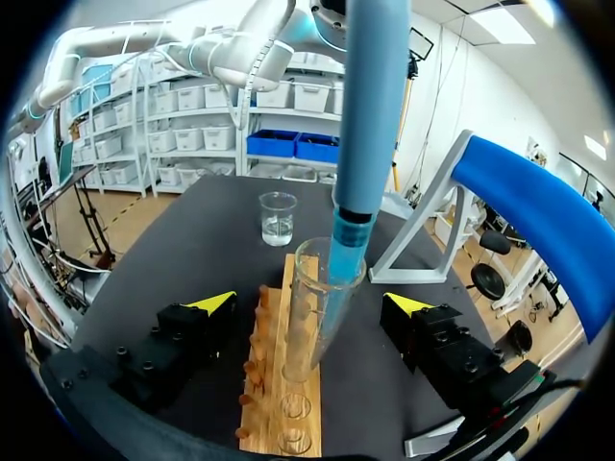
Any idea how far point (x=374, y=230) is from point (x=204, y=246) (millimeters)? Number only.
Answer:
366
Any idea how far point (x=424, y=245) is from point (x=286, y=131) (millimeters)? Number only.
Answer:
1984
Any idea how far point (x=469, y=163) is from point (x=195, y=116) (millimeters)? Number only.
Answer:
2505
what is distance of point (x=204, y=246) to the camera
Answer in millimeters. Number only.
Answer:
341
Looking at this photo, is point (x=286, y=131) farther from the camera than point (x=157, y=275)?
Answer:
Yes
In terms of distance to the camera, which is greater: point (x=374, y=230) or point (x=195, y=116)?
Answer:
point (x=195, y=116)
